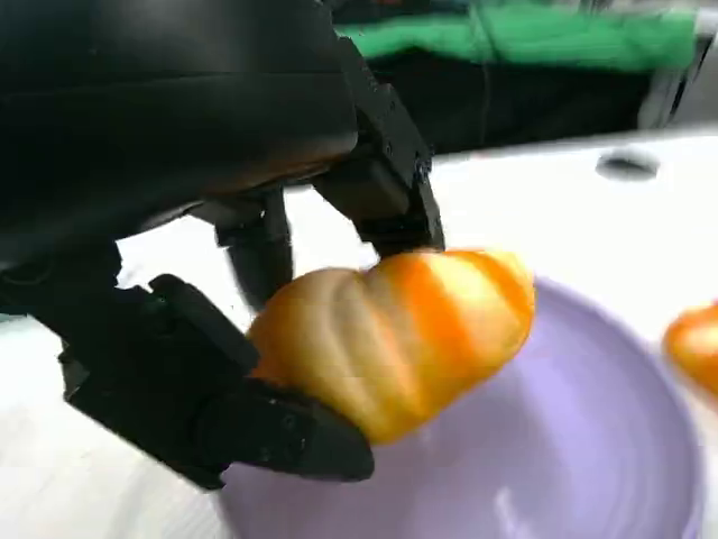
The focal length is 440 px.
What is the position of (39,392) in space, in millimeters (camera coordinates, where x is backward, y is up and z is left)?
(-239, -67, 178)

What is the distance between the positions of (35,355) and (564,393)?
300mm

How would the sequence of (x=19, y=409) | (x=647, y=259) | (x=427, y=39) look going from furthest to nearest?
(x=427, y=39) → (x=647, y=259) → (x=19, y=409)

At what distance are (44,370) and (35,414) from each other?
3.5cm

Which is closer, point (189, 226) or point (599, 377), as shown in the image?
point (599, 377)

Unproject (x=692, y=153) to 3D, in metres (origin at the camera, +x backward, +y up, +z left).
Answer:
(-0.475, 0.129, -0.356)

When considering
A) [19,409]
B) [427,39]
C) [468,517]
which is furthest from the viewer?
[427,39]

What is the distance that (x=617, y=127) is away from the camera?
72.1 cm

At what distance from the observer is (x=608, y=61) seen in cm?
66.7

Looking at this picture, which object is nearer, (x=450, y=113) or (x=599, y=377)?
(x=599, y=377)

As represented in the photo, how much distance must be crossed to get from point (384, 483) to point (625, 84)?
2.489 feet

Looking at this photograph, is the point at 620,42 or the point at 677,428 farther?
the point at 620,42

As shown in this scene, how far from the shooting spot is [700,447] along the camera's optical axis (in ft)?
0.543

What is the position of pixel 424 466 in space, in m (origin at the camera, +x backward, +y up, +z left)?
(-0.186, -0.083, -0.025)

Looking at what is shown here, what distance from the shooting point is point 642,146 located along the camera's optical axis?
50.0cm

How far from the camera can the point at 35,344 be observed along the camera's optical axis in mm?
273

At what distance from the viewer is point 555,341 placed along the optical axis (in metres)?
0.231

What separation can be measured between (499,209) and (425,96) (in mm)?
318

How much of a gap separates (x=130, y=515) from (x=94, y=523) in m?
0.014

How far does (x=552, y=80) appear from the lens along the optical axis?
674mm

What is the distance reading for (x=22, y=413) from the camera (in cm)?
22.6

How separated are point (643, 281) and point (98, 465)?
12.98 inches

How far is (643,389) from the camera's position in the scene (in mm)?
194
